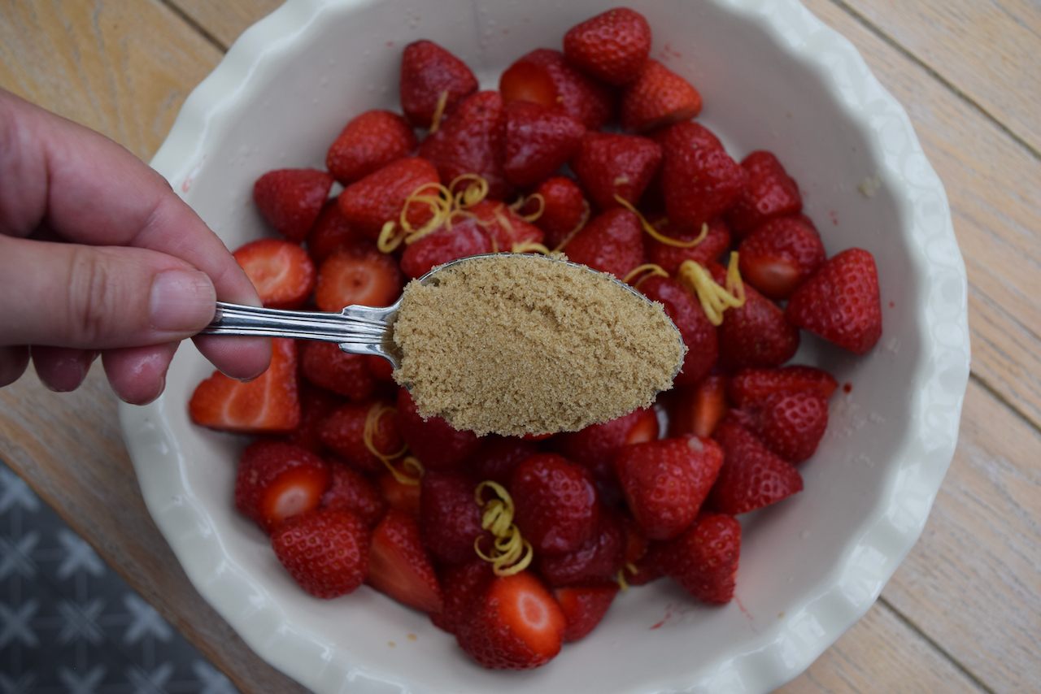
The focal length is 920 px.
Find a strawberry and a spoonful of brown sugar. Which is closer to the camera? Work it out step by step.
Strawberry: pixel (252, 397), depth: about 26.9 cm
Spoonful of brown sugar: pixel (501, 344), depth: about 21.7 cm
Compare the depths: 21.7 < 26.9
Answer: spoonful of brown sugar
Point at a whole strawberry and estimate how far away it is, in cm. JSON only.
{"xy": [324, 550], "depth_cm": 25.6}
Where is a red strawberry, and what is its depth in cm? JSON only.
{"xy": [557, 88], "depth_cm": 28.8}
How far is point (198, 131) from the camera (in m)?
0.256
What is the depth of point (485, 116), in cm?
28.3
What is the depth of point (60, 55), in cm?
29.3
